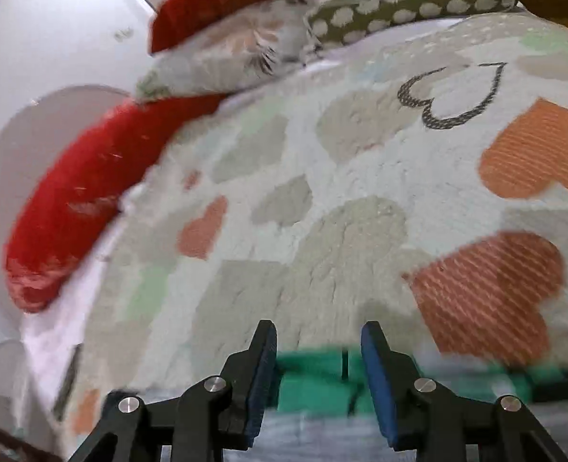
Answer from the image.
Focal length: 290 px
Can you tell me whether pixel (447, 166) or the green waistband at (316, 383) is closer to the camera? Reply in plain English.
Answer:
For pixel (447, 166) versus the green waistband at (316, 383), closer to the camera is the green waistband at (316, 383).
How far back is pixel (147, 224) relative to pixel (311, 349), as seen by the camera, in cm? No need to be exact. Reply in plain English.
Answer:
Depth-wise, pixel (147, 224) exceeds pixel (311, 349) by 30 centimetres.
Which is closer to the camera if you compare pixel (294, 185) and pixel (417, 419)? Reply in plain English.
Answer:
Depth-wise, of pixel (294, 185) and pixel (417, 419), the nearer is pixel (417, 419).
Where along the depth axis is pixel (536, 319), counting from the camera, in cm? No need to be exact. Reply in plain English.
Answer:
The distance from the camera to pixel (536, 319) is 10 centimetres.
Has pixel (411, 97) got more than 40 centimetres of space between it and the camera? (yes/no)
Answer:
no
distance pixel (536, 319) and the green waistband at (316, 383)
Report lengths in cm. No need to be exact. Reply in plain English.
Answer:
distance from pixel (536, 319) to the green waistband at (316, 383) is roughly 12 centimetres
